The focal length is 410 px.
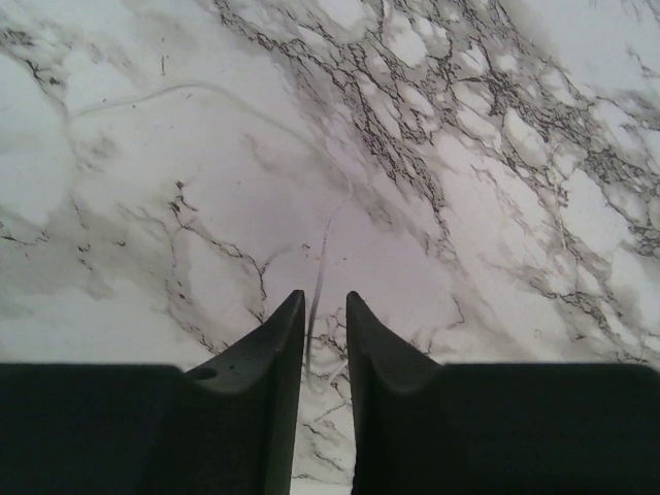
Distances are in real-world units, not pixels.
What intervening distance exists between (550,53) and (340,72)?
148mm

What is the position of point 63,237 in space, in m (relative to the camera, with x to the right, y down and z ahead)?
(-0.108, -0.005, 0.162)

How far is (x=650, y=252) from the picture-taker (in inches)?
10.43

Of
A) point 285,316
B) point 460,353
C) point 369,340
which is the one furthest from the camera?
point 460,353

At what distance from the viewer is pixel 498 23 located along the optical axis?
0.245 meters

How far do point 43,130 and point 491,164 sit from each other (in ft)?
0.726

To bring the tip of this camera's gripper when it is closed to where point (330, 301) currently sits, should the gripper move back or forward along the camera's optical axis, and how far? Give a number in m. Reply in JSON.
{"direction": "forward", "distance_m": 0.044}

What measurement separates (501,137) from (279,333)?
19.5cm

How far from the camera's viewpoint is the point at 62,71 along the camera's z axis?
0.552ft

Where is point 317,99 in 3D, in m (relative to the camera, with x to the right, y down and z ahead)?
(-0.006, -0.075, 0.202)

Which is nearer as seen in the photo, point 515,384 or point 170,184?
point 515,384

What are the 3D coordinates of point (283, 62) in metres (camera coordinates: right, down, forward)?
(-0.023, -0.092, 0.199)

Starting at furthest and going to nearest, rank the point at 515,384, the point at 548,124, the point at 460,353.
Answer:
1. the point at 548,124
2. the point at 460,353
3. the point at 515,384

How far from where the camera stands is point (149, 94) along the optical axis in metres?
0.178

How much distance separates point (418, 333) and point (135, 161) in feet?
0.511

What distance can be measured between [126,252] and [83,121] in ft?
0.191

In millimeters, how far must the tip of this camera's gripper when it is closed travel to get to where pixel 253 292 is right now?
44

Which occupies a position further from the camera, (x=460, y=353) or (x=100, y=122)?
(x=460, y=353)

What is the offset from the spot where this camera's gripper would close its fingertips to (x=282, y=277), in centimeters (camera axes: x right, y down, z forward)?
(-1.6, -0.4, 3.8)

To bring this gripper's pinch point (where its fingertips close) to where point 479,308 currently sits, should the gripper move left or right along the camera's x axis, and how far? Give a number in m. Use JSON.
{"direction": "right", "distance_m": 0.087}

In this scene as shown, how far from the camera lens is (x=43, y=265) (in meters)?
0.159

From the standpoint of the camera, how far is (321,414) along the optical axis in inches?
7.34

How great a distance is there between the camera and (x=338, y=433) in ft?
0.617

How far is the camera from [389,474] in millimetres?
69

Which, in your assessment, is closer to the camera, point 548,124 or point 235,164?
point 235,164

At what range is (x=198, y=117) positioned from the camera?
0.602 feet

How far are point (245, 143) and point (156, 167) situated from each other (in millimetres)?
41
